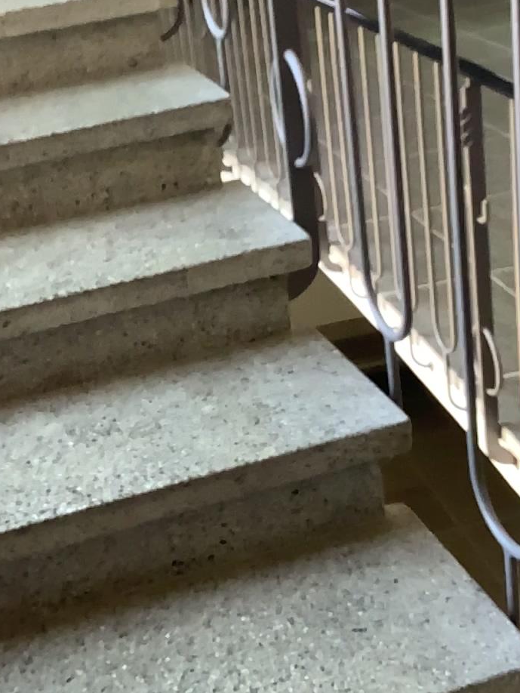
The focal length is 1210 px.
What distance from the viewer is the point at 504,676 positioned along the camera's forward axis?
1.43m

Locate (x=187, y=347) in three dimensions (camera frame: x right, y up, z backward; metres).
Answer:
(-0.11, 0.00, -1.82)

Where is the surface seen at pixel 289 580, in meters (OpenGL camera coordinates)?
(0.04, -0.30, -1.59)

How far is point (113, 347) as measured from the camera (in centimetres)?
178

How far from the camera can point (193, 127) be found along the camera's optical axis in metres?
2.02

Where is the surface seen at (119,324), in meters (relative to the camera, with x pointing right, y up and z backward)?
(-0.20, 0.03, -1.76)

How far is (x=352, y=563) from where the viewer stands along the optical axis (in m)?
1.61

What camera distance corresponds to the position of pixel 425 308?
3315mm

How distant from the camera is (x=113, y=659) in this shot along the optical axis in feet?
4.82

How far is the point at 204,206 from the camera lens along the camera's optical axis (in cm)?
201

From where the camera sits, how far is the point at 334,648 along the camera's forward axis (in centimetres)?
145

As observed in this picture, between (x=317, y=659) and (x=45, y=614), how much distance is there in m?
0.36

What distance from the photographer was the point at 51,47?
217 cm
